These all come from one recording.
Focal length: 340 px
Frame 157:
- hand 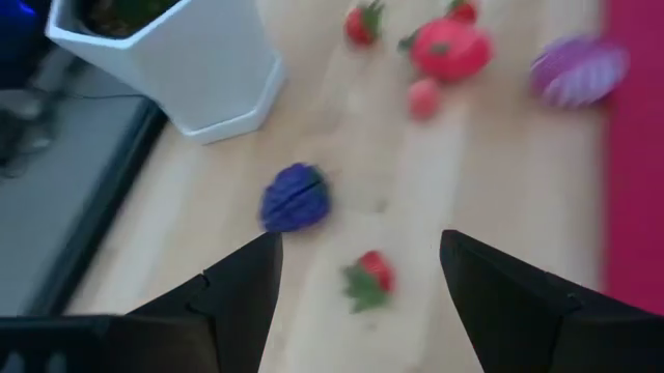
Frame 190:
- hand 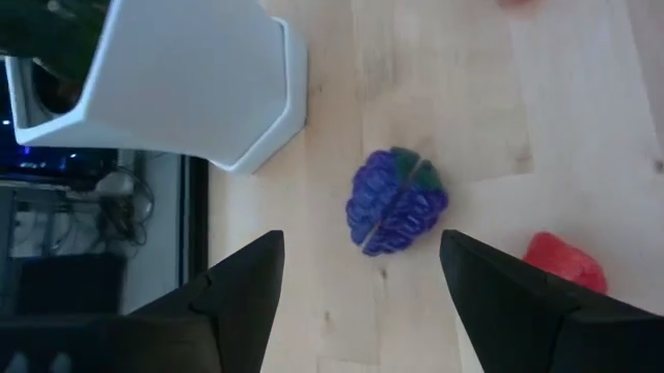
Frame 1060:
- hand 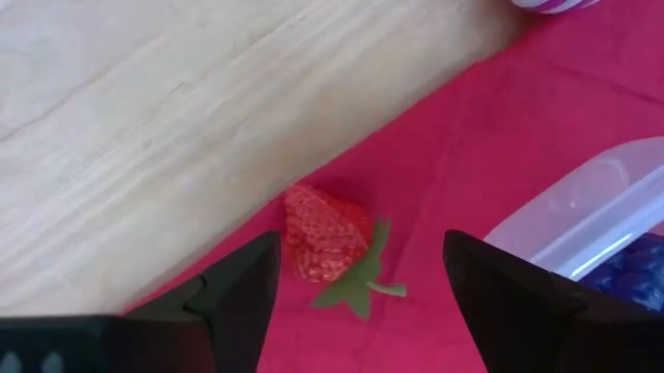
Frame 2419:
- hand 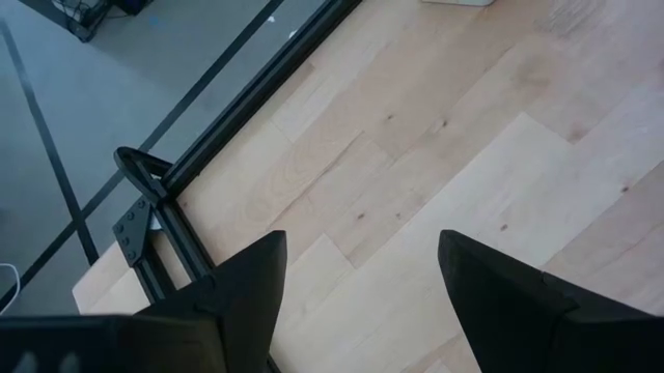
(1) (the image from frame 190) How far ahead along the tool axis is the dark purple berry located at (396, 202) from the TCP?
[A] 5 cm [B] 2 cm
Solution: A
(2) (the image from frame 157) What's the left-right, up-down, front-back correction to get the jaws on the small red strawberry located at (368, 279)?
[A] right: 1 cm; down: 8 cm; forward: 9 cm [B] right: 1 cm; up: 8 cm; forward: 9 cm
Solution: A
